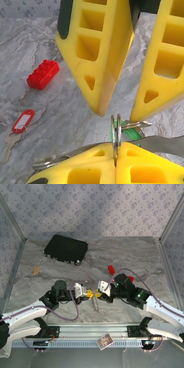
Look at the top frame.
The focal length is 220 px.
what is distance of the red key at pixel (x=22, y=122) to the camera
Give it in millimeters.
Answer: 347 mm
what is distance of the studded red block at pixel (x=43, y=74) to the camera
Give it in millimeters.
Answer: 409 mm
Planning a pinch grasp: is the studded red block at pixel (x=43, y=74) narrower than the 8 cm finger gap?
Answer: yep
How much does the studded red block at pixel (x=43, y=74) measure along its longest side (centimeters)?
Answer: 7.0 cm
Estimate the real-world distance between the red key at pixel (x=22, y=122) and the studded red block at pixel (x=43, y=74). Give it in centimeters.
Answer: 10.0 cm
